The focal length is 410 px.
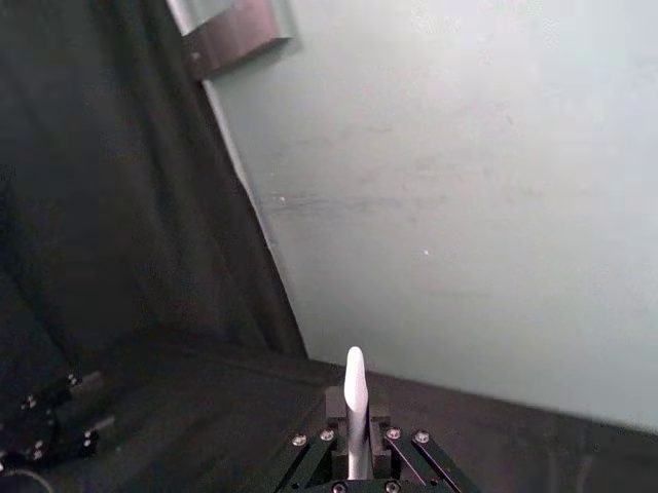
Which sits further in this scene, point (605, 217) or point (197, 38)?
point (197, 38)

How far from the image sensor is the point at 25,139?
2.498 ft

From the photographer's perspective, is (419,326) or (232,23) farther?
(419,326)

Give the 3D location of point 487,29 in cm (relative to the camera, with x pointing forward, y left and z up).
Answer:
(56.3, -22.4, 30.6)

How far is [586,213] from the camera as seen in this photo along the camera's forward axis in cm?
59.0

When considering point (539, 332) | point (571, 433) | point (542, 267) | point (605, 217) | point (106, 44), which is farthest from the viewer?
point (106, 44)

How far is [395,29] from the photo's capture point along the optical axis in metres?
0.63

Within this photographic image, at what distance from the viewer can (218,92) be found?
3.003 ft

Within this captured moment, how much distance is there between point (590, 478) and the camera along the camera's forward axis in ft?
1.09

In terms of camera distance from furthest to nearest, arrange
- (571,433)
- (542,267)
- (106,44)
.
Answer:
1. (106,44)
2. (542,267)
3. (571,433)

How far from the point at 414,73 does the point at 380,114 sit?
3.57 inches

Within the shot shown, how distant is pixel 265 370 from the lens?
0.61 m

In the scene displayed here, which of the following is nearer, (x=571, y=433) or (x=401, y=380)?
(x=571, y=433)

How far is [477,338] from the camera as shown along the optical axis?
2.593 ft

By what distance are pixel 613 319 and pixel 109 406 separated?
2.676 feet

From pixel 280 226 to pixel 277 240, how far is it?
1.76 inches

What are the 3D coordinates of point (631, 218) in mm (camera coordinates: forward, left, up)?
(562, -425, 41)

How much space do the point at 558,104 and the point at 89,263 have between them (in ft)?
2.99

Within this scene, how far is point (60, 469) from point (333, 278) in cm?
59.9

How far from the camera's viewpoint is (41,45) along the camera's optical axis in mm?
758

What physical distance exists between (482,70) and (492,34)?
48 mm

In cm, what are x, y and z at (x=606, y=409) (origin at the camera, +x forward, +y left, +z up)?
(70.3, -48.7, -28.5)

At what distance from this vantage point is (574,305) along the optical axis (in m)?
0.66
